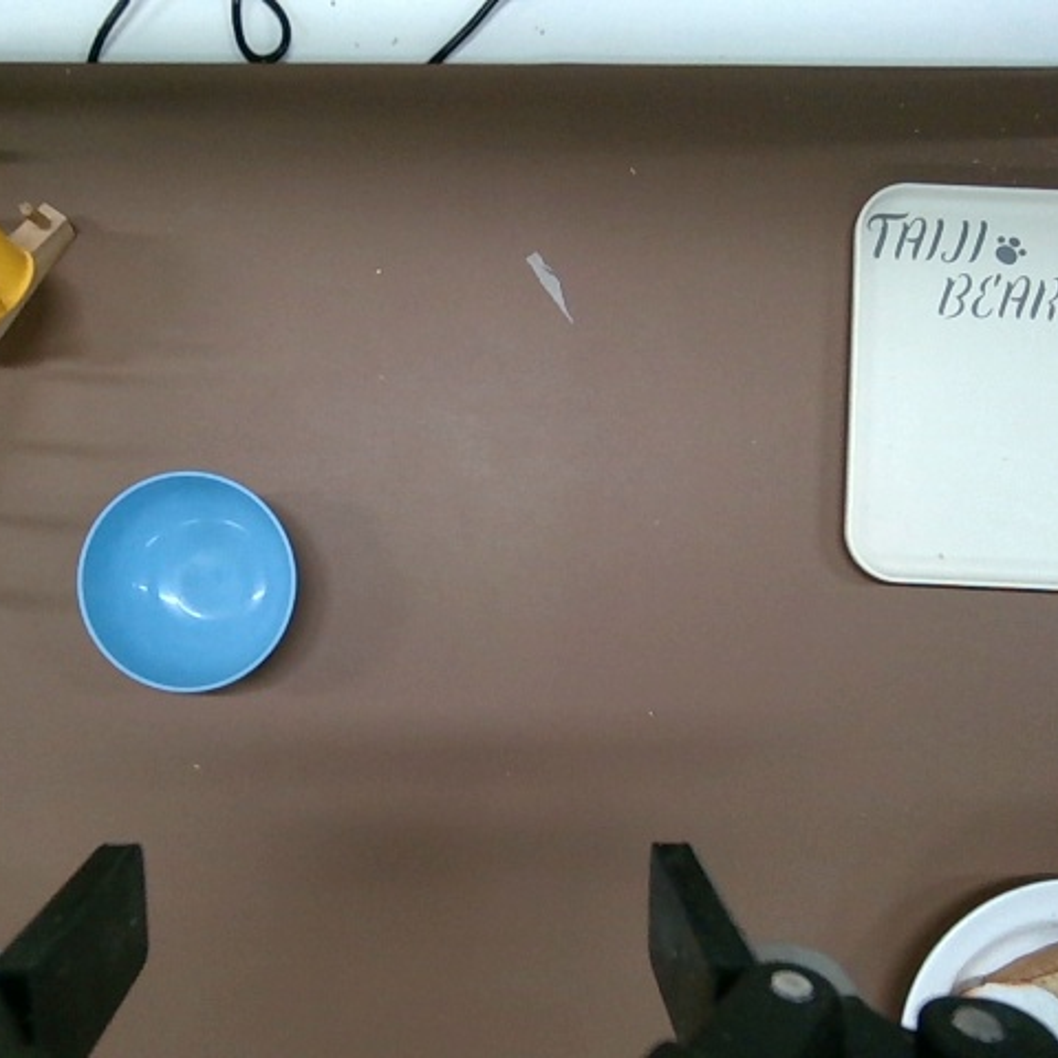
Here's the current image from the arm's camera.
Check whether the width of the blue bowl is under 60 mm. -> No.
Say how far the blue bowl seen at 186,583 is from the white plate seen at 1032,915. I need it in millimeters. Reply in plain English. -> It's about 574 mm.
